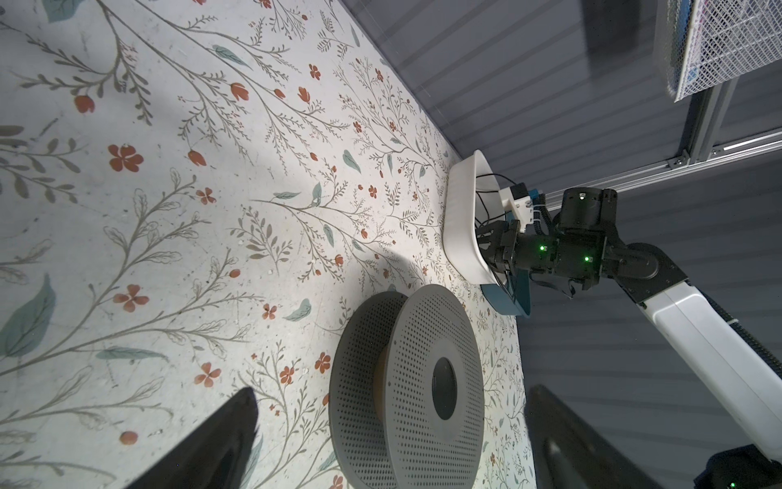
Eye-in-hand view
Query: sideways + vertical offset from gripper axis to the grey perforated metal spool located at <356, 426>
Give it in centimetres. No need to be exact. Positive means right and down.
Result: [-3, 17]
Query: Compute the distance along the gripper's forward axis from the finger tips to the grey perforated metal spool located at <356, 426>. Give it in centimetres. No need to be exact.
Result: 10
